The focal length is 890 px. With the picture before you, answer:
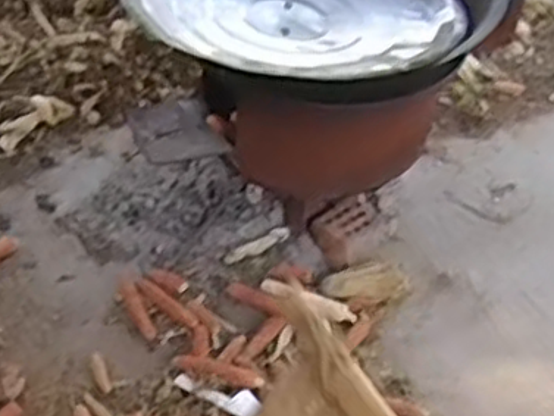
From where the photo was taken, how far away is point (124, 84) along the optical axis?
2223mm

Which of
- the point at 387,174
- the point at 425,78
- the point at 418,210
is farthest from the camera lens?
the point at 418,210

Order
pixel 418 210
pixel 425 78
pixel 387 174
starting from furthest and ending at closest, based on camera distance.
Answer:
pixel 418 210 > pixel 387 174 > pixel 425 78

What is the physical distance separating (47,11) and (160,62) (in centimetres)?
36.5

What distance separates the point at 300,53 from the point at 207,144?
298 mm

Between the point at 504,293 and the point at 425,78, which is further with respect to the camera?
the point at 504,293

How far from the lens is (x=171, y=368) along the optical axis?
1607 mm

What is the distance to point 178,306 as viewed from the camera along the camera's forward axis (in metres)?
1.73

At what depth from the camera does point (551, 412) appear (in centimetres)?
161.6

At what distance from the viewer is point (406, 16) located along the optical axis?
177.8 centimetres

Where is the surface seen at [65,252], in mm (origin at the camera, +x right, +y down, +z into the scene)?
(-446, 94, 1855)

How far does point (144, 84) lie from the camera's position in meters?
2.24

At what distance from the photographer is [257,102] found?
1732mm

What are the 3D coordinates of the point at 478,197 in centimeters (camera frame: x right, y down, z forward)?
(46.2, -2.1, 206.2)

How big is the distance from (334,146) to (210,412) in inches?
23.17

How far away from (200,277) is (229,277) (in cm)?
6.0

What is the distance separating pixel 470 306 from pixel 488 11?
22.50 inches

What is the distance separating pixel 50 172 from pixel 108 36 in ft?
1.45

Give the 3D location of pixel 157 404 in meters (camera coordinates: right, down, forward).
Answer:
(-0.210, 0.348, 1.535)

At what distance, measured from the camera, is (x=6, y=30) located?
2.30 m

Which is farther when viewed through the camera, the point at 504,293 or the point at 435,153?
the point at 435,153

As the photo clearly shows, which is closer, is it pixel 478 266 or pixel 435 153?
pixel 478 266

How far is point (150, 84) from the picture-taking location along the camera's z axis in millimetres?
2248
